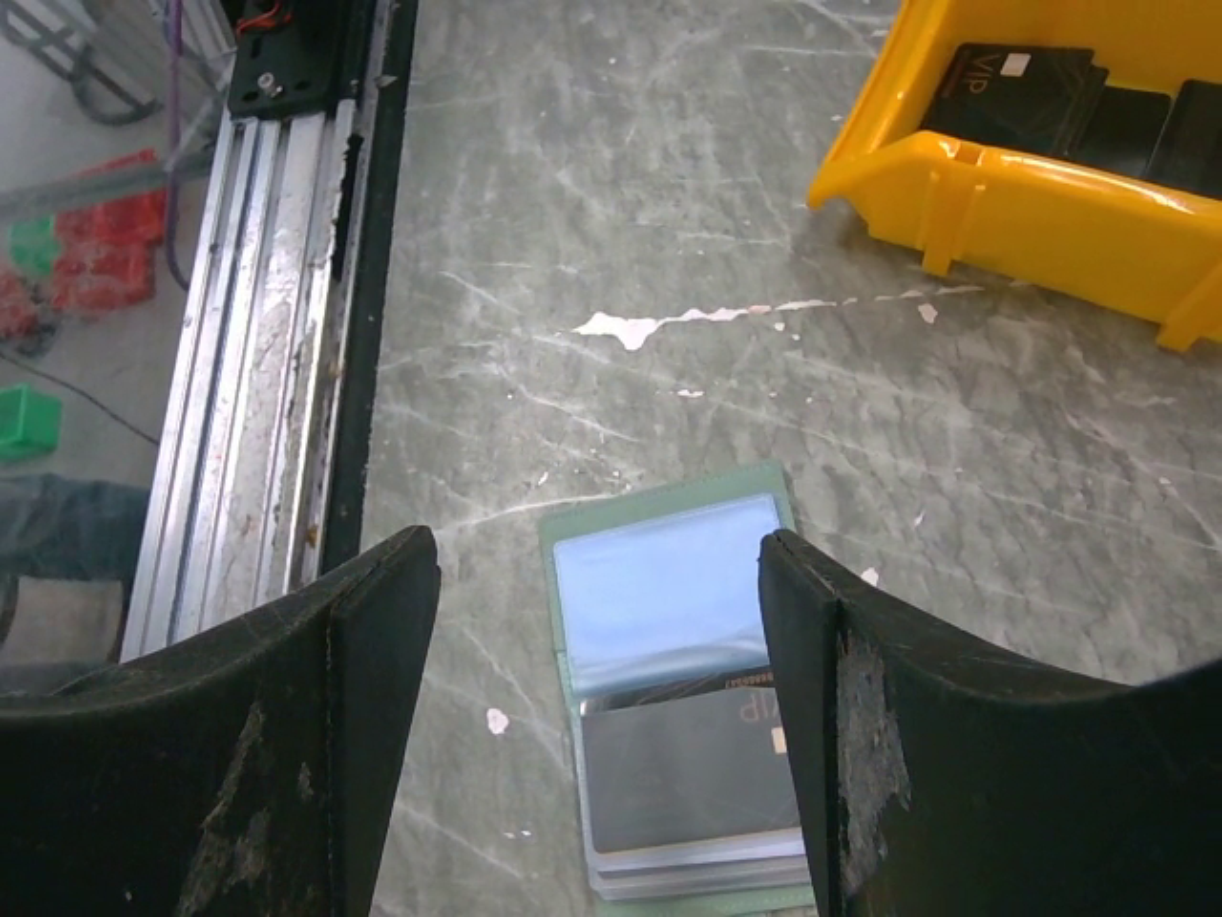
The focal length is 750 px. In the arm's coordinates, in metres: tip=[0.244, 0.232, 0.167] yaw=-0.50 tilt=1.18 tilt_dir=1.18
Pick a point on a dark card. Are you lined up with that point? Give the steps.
Dark card: pixel (678, 767)
Where the gripper would land if lowered vertically: (714, 604)
Gap right in the picture ≈ -0.014 m
Gap up in the picture ≈ -0.059 m
Picture right, in the arm's axes = (cos(yaw), sin(yaw)) = (cos(-0.50), sin(-0.50)) = (0.878, -0.479)
Picture up, in the arm's axes = (-sin(yaw), cos(yaw)) = (0.479, 0.878)
Move = gap right * picture right + gap up * picture up = -0.014 * (0.878, -0.479) + (-0.059) * (0.479, 0.878) = (-0.041, -0.045) m
Goal = tip + move = (0.244, 0.232) + (-0.041, -0.045) = (0.203, 0.187) m
Length of the move = sqrt((-0.041)^2 + (-0.045)^2) = 0.061 m
Lined up (within 0.02 m)? 0.061 >= 0.02, so no
